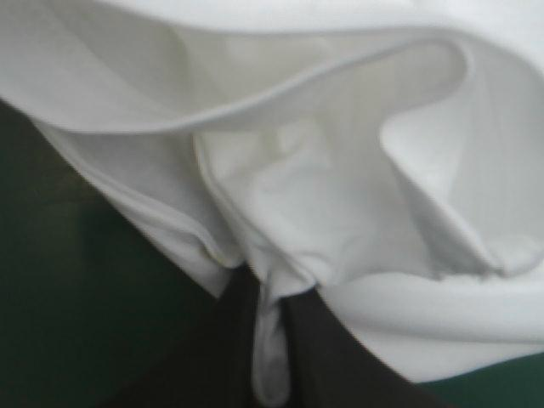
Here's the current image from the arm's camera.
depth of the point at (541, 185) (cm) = 10.8
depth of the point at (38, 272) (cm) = 11.1
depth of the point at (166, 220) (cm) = 10.7
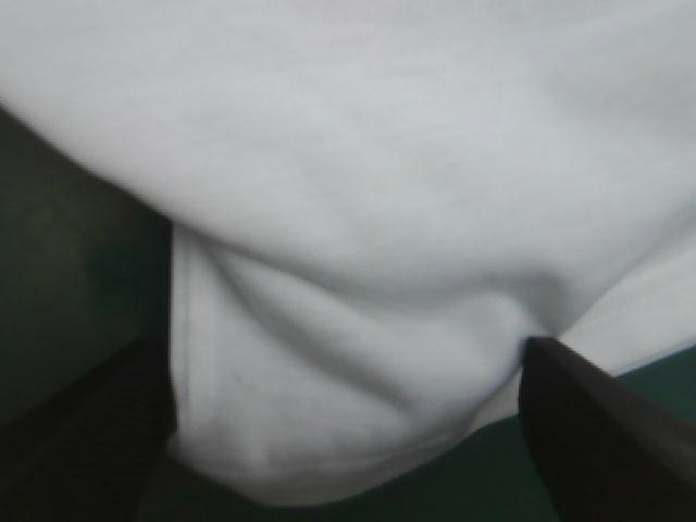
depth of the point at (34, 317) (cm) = 11.9
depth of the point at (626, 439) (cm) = 8.0
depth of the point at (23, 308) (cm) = 11.8
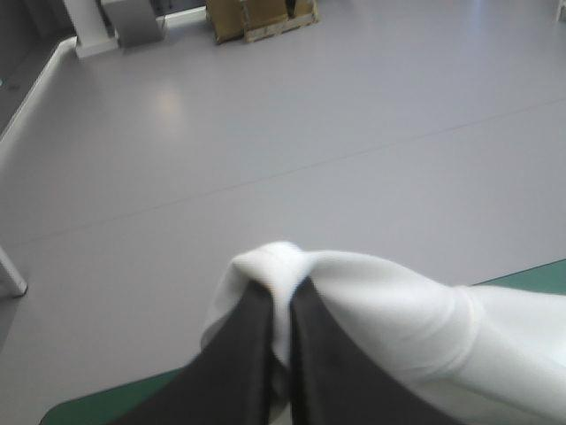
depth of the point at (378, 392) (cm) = 6.6
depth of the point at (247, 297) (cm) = 10.1
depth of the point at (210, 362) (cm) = 7.6
